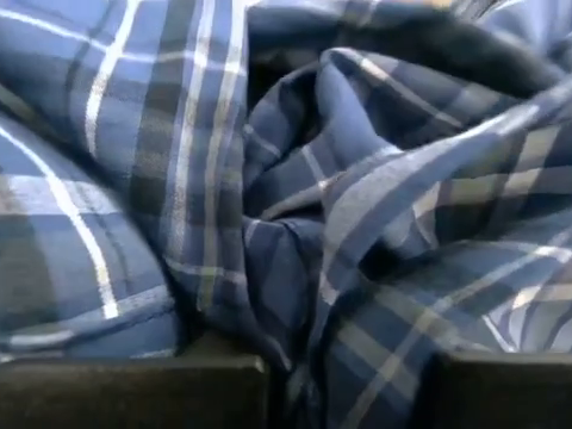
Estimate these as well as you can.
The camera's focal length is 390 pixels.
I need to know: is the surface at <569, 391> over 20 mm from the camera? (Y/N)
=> Y
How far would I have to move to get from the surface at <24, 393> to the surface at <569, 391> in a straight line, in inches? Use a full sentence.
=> The surface at <24, 393> and the surface at <569, 391> are 2 in apart.
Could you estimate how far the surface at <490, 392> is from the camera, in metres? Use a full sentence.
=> The estimated depth of the surface at <490, 392> from the camera is 0.04 m.
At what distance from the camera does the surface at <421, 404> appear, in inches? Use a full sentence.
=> The range from the camera to the surface at <421, 404> is 2 in.
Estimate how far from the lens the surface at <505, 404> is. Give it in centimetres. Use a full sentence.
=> The distance between the lens and the surface at <505, 404> is 4 cm.
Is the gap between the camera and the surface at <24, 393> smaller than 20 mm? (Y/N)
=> N
